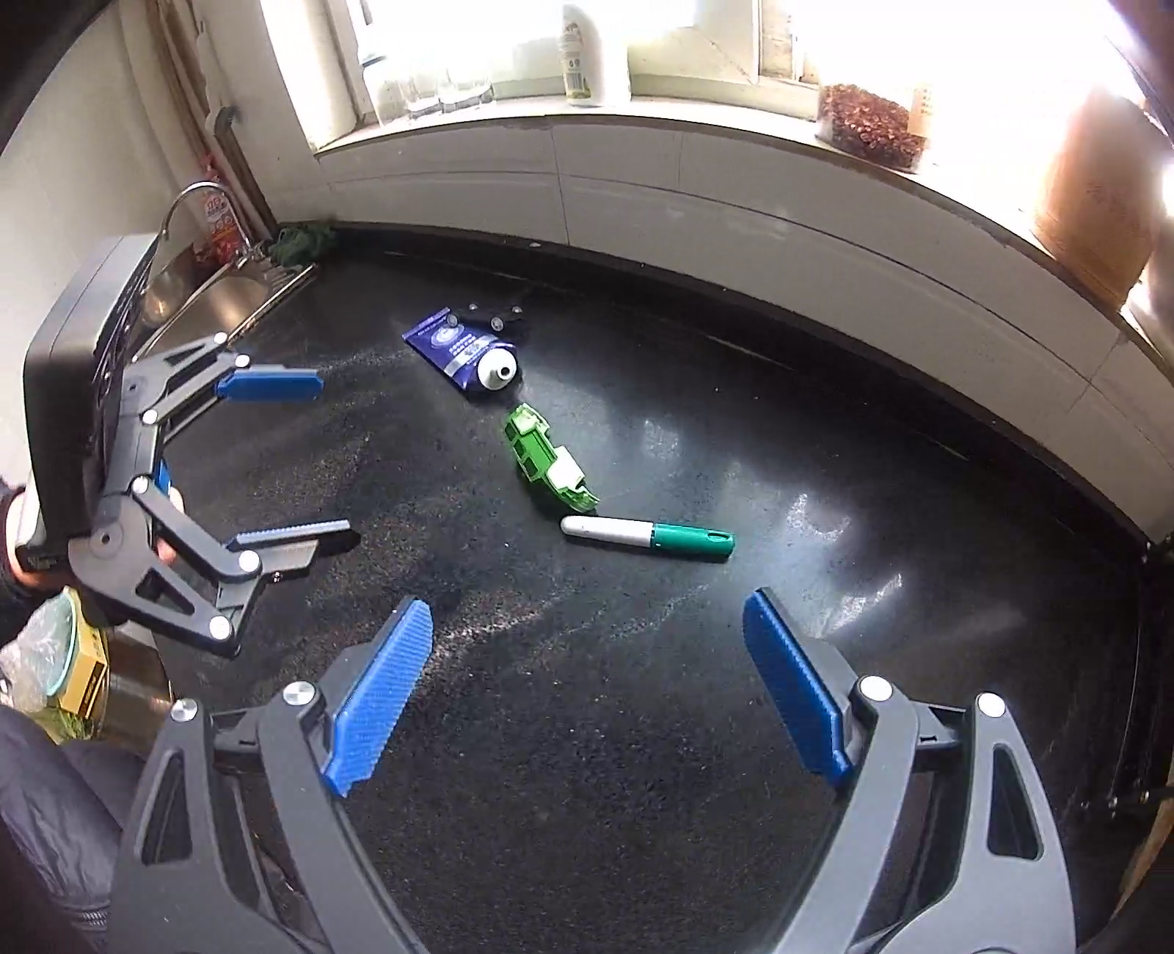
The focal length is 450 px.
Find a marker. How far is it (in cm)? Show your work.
Pixel: (670, 538)
Edges: (561, 526), (733, 546)
Apparent size = sqrt((733 - 561)^2 + (546 - 526)^2) = 173 px
Real size: about 10.0 cm
Distance from the camera = focal length * real size / apparent size = 450 * 10.0 / 173 = 26.0 cm
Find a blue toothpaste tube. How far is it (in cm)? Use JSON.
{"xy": [475, 359], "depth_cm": 34.5}
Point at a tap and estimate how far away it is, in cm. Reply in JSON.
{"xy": [250, 249], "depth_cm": 56.8}
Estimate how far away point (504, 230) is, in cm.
40.6
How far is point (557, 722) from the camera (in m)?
0.211
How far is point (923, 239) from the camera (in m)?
0.191
